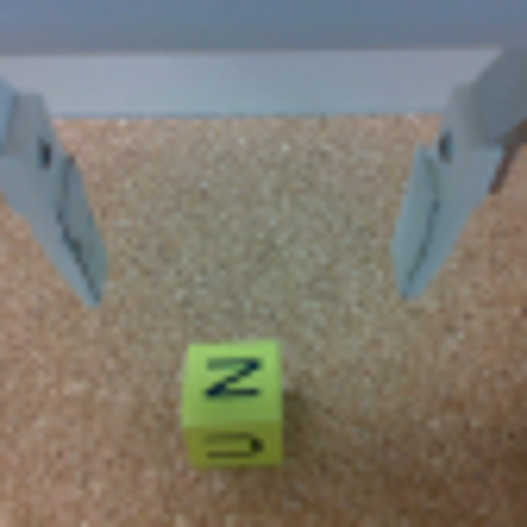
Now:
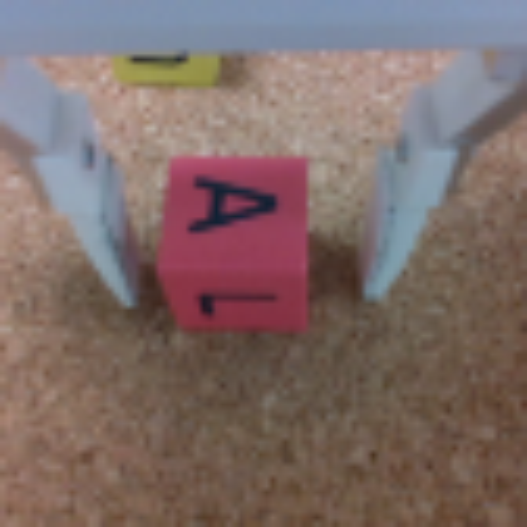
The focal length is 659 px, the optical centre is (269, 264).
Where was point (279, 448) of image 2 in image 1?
out of view
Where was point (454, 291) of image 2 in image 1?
out of view
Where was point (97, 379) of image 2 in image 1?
out of view
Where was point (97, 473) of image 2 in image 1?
out of view
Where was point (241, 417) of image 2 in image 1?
out of view
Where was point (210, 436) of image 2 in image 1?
out of view
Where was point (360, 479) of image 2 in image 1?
out of view
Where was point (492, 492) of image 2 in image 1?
out of view
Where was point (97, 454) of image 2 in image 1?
out of view
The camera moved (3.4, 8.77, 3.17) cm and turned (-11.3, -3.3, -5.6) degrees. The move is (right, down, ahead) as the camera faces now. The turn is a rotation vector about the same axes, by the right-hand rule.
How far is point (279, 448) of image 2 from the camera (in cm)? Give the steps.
Match in image 1: out of view, so can't triangulate
Estimated depth ≈ 16.5 cm
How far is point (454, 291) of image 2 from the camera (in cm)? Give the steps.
Match in image 1: out of view, so can't triangulate
Estimated depth ≈ 18.5 cm
